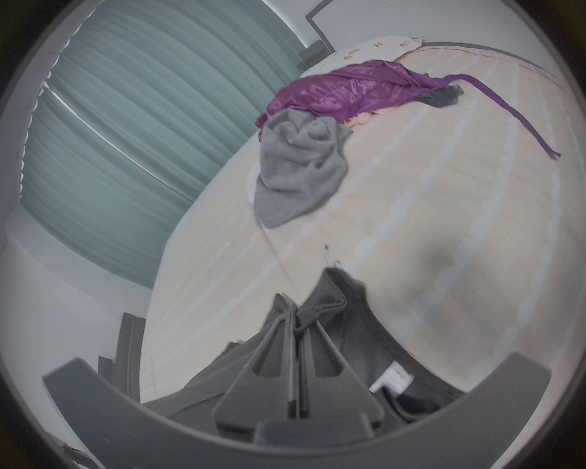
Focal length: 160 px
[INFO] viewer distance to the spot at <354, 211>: 18 centimetres
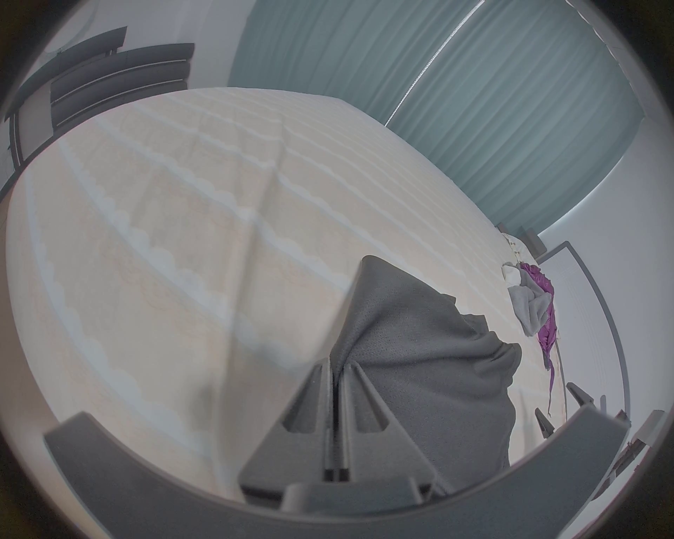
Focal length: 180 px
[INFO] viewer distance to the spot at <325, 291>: 15 centimetres
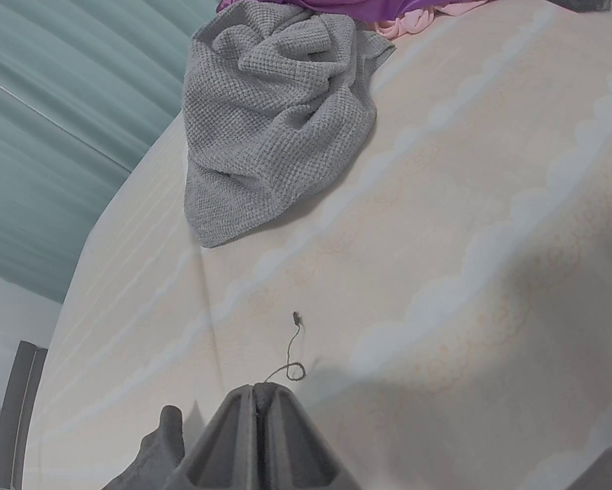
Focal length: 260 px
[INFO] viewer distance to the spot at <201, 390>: 13 centimetres
